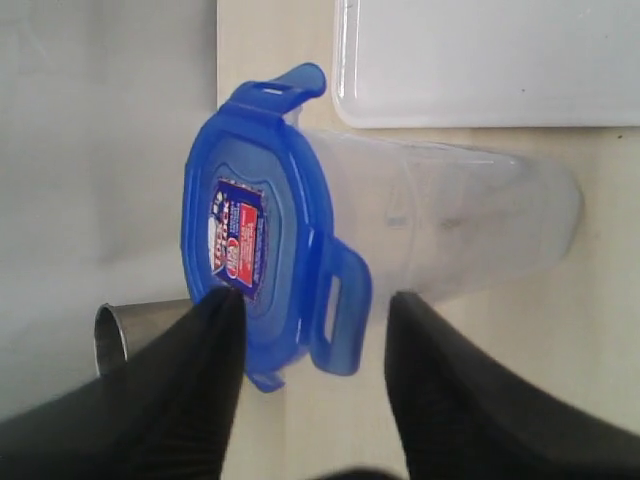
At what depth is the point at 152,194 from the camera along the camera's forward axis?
1.680 ft

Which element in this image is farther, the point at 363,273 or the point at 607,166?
the point at 607,166

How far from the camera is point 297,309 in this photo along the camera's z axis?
131 mm

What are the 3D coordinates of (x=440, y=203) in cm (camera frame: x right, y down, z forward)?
(4.4, -0.5, 17.5)

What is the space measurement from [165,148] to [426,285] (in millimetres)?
404

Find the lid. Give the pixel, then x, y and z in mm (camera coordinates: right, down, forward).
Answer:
(269, 231), at (-14, 4, 140)

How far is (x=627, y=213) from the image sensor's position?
22.4 cm

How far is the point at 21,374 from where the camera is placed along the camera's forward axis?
455mm

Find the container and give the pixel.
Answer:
[449, 231]

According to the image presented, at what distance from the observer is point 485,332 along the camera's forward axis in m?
0.288

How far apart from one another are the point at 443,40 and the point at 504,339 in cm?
17.8

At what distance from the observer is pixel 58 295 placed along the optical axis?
469 mm

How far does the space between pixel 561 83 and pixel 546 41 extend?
2.3 centimetres

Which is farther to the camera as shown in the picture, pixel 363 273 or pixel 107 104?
pixel 107 104

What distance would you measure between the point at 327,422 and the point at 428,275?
296 mm

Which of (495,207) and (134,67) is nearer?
(495,207)

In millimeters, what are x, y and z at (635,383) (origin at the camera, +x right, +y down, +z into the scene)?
(144, 75, 226)

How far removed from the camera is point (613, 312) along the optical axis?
232 millimetres

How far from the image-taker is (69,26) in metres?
0.451
